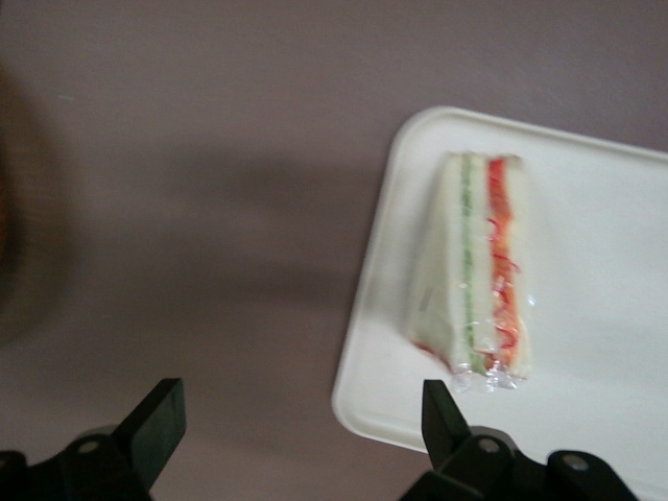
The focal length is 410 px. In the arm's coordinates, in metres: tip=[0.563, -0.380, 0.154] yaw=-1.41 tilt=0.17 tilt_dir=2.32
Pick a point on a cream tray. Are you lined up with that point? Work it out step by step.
Cream tray: pixel (605, 240)
Spot straight below the gripper: (348, 271)
Error right in the image ≈ 0.183 m
Error up in the image ≈ 0.028 m
Image right, in the arm's axes = (cos(yaw), sin(yaw)) = (cos(-1.41), sin(-1.41)) = (0.160, -0.987)
Image up, in the arm's axes = (-sin(yaw), cos(yaw)) = (0.987, 0.160)
Move = error right × image right + error up × image up = 0.183 × (0.160, -0.987) + 0.028 × (0.987, 0.160) = (0.057, -0.176) m
Goal = tip + move = (0.563, -0.380) + (0.057, -0.176) = (0.620, -0.556) m
Length of the move = √(0.057² + (-0.176)²) = 0.185 m
Lined up (within 0.02 m)? 0.185 ≥ 0.02, so no
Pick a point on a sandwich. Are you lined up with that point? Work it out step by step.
Sandwich: pixel (479, 277)
Spot straight below the gripper: (348, 271)
Error right in the image ≈ 0.083 m
Error up in the image ≈ 0.022 m
Image right, in the arm's axes = (cos(yaw), sin(yaw)) = (cos(-1.41), sin(-1.41)) = (0.160, -0.987)
Image up, in the arm's axes = (-sin(yaw), cos(yaw)) = (0.987, 0.160)
Move = error right × image right + error up × image up = 0.083 × (0.160, -0.987) + 0.022 × (0.987, 0.160) = (0.035, -0.078) m
Goal = tip + move = (0.563, -0.380) + (0.035, -0.078) = (0.598, -0.458) m
Length of the move = √(0.035² + (-0.078)²) = 0.085 m
Lined up (within 0.02 m)? 0.085 ≥ 0.02, so no
